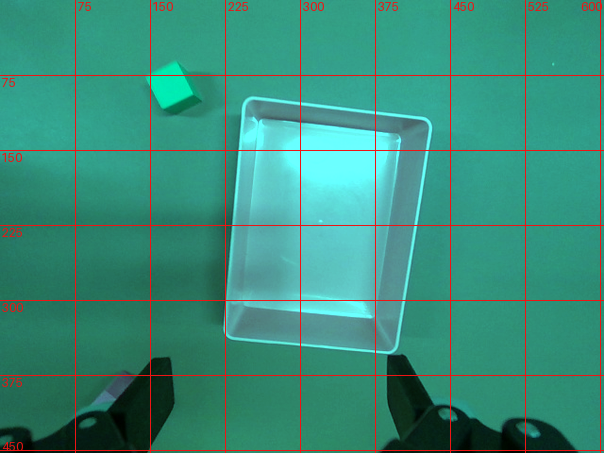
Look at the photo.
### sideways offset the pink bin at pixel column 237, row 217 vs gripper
76 millimeters left.

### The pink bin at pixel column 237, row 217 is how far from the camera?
491 millimeters.

